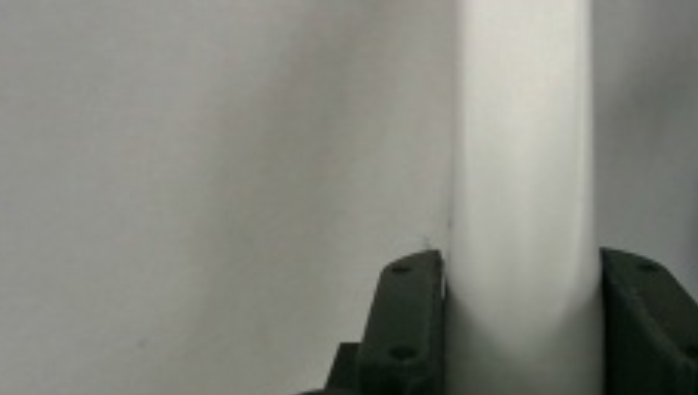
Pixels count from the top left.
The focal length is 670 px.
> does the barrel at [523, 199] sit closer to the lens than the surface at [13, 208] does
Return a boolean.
True
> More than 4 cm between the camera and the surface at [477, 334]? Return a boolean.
True
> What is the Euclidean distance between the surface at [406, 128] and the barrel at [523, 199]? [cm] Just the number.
8.6
